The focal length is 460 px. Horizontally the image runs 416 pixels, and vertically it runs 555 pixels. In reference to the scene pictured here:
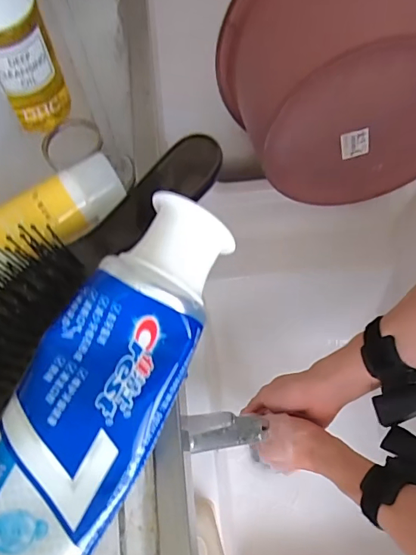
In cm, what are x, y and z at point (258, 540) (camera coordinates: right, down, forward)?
(7.4, 37.8, 58.7)

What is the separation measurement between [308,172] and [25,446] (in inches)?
21.55

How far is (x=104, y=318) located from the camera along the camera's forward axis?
0.470 ft

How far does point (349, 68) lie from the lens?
503mm

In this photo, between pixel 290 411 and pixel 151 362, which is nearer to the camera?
pixel 151 362

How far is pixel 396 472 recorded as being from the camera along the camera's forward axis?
16.31 inches

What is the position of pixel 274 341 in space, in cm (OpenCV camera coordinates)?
(10.2, 10.4, 69.6)

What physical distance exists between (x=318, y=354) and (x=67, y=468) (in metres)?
0.60

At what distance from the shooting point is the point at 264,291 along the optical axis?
684 millimetres

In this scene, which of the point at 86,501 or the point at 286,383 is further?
the point at 286,383

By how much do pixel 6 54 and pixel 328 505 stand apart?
66.2cm

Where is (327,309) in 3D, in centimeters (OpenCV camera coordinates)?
(17.7, 5.4, 68.2)

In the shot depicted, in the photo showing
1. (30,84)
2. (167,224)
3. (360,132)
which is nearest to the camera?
(167,224)

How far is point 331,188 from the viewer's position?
65.2 cm

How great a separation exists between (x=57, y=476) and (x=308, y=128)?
0.51 metres

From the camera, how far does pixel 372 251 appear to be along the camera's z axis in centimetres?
69.5

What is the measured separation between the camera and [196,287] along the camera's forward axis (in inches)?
5.87

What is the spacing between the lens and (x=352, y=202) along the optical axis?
68.0 centimetres

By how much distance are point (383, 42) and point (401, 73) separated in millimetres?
47

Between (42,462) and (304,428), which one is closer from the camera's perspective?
(42,462)

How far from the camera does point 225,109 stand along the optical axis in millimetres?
707

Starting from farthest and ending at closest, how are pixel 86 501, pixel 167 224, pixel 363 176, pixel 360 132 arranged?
1. pixel 363 176
2. pixel 360 132
3. pixel 167 224
4. pixel 86 501

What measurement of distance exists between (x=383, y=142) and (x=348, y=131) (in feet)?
0.17
